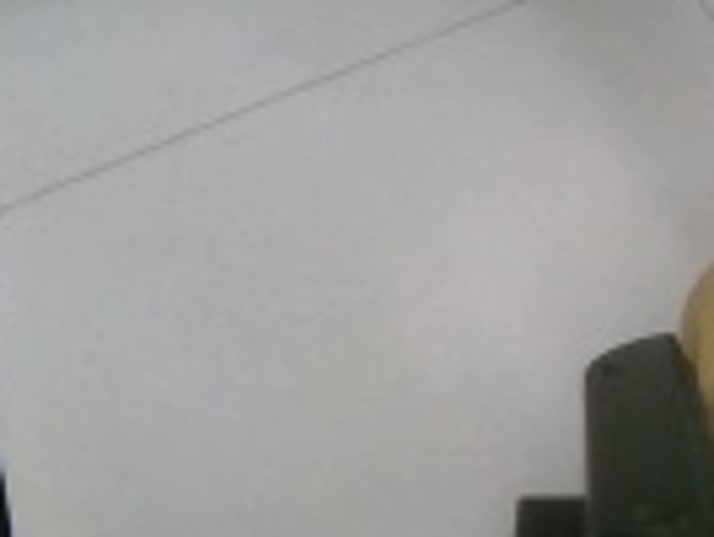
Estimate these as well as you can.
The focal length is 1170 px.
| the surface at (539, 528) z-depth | 0.09 meters |
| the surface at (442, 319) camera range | 0.15 meters |
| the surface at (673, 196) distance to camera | 0.15 meters |
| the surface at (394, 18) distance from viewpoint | 0.17 meters |
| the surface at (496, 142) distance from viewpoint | 0.16 meters |
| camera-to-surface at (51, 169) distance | 0.18 meters |
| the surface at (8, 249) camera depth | 0.17 meters |
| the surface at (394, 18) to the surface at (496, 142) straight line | 0.03 meters |
